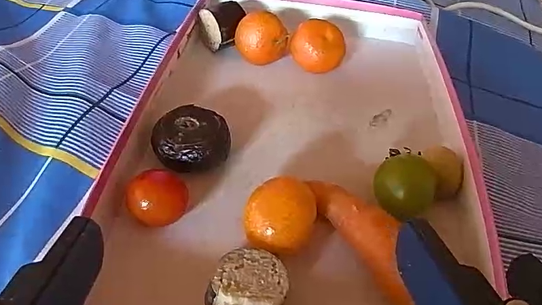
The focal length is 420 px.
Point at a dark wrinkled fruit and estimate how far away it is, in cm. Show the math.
Location: (189, 139)
Opposite edges: (151, 138), (230, 138)
Size in the image = 230 − 151 = 79 px
Physical size ≈ 4.3 cm
Depth = focal length × physical size / size in the image = 420 × 4.3 / 79 = 22.9 cm
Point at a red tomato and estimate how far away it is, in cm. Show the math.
Location: (155, 197)
Opposite edges: (125, 198), (189, 198)
Size in the image = 189 − 125 = 64 px
Physical size ≈ 3.1 cm
Depth = focal length × physical size / size in the image = 420 × 3.1 / 64 = 20.3 cm
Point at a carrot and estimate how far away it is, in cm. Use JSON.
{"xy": [371, 231], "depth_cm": 17.9}
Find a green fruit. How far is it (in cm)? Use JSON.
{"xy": [405, 182], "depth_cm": 19.5}
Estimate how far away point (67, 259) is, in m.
0.09
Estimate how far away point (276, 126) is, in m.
0.26
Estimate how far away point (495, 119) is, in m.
0.28
